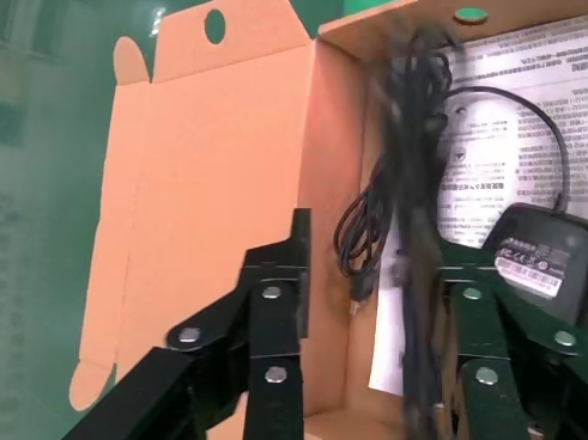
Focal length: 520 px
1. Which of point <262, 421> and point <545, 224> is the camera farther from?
Point <545, 224>
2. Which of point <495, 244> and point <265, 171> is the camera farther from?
Point <265, 171>
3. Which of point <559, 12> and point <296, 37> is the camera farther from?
Point <296, 37>
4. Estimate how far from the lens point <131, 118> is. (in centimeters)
43.7 cm
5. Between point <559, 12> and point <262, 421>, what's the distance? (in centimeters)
23.3 cm
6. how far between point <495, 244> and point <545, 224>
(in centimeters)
2.4 cm
